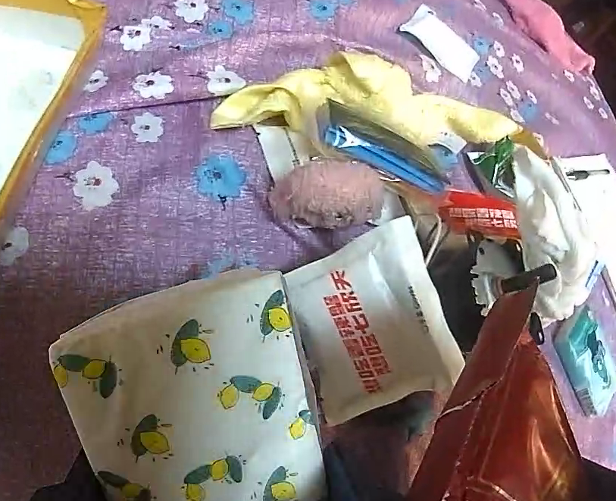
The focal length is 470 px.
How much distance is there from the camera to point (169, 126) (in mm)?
243

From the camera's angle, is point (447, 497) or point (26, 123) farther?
point (26, 123)

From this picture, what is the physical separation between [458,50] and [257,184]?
0.289 m

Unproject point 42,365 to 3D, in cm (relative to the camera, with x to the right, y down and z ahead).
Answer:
(-11.0, 4.6, 16.7)

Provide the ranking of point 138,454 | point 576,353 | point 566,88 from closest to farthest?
point 138,454, point 576,353, point 566,88

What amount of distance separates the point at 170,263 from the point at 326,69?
0.156 m

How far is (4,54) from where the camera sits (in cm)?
21.3

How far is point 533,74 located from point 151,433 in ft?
1.823

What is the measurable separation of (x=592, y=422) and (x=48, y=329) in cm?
38.1

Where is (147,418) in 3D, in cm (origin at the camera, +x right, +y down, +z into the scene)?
(-3.3, 3.4, 8.7)

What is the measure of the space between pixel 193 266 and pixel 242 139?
8.3 cm

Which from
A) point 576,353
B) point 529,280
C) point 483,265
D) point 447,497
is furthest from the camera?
point 576,353

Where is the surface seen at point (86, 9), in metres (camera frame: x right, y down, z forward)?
(-0.108, -0.135, 0.206)

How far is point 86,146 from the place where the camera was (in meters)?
0.218

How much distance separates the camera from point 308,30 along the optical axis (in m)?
0.318

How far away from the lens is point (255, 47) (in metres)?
0.268

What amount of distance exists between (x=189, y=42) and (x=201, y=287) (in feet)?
0.741

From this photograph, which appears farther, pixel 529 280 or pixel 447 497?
pixel 529 280

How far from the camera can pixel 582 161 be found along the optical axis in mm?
453

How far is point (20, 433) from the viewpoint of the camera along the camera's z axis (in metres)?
0.152

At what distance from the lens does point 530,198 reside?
0.678 ft

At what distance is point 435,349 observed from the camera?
196 millimetres

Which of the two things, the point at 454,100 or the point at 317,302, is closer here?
the point at 317,302
